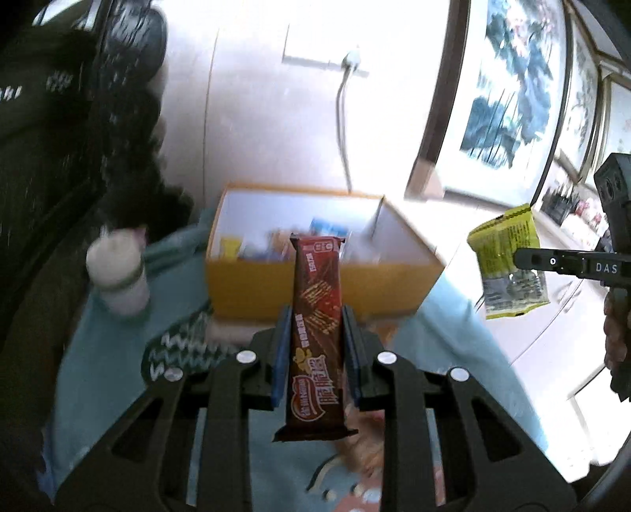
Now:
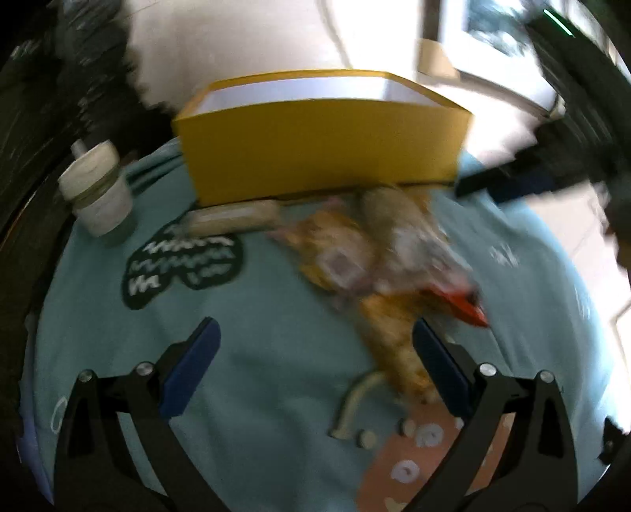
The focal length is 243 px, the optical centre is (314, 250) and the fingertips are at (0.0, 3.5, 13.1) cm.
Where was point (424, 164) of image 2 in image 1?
[396, 301]
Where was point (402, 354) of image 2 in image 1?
[357, 448]
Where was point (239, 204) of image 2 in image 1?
[247, 324]
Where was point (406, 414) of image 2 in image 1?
[356, 482]
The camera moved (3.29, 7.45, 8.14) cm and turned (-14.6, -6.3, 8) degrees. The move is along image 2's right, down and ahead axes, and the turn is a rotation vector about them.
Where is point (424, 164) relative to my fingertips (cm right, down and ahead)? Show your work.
Match in image 1: (396, 301)
Lens distortion: too large to triangulate
Estimated depth ≈ 26.0 cm
Right of the camera ≈ 13.3 cm
Down from the camera ≈ -10.6 cm
Offset = (right, down, depth) - fingertips = (13.3, -10.6, 26.0) - (0.0, 3.5, 13.1) = (13.3, -14.1, 12.9) cm
If I closed now, would that point be between the fingertips? no
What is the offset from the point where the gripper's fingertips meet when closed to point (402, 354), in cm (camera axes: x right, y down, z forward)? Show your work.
Match in image 1: (357, 448)
Lens distortion: too large to triangulate
Estimated depth ≈ 13.4 cm
Right of the camera ≈ 5.4 cm
Down from the camera ≈ 6.4 cm
Offset = (right, down, depth) - fingertips = (5.4, 6.4, 13.4) - (0.0, 3.5, 13.1) = (5.4, 2.9, 0.3) cm
If I closed now, would that point be between the fingertips? no
